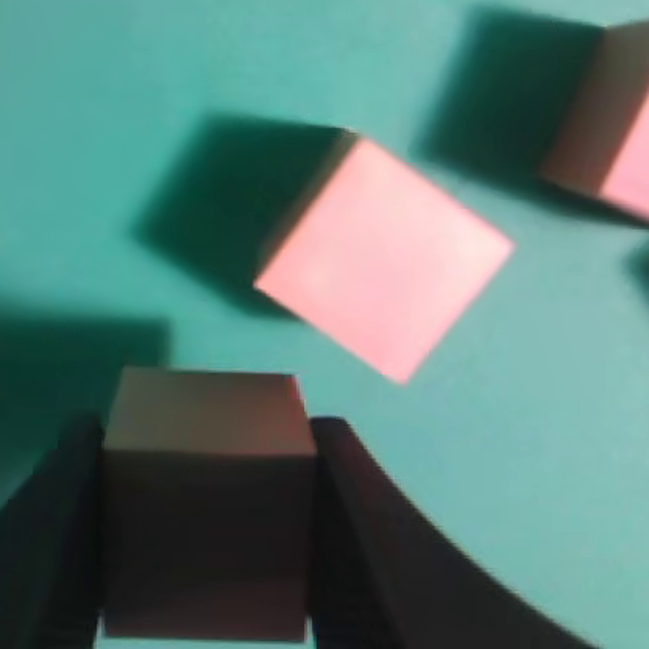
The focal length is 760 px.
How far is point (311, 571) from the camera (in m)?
0.110
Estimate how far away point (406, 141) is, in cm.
14.9
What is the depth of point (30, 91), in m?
0.155
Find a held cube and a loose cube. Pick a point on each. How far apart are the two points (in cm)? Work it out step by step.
Held cube: pixel (203, 510), depth ~ 10.5 cm
Loose cube: pixel (384, 256), depth ~ 12.3 cm
Offset in the image plane ~ 4.5 cm
Depth offset = 12.3 - 10.5 = 1.8 cm
Straight-line distance = sqrt(offset in the image plane**2 + depth offset**2) = sqrt(4.5**2 + 1.8**2) = 4.8 cm
